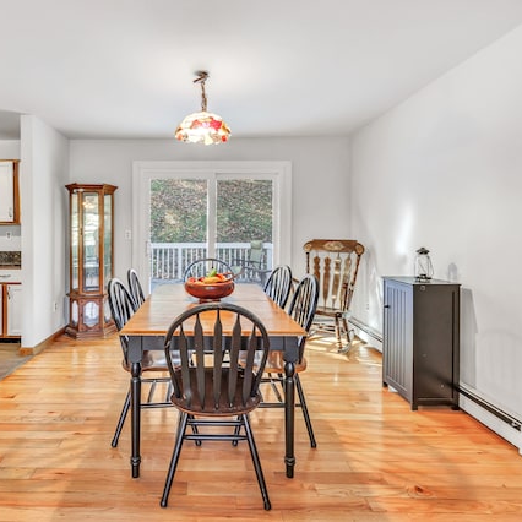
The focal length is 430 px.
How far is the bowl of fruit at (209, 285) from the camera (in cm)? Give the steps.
Endpoints: (185, 291), (234, 280)
Actual span ≈ 30.8 cm
Span in pixels = √((234 − 185)² + (291 − 280)²) = 50 px
Depth = focal length × actual span / span in pixels = 430 × 30.8 / 50 = 264.9 cm
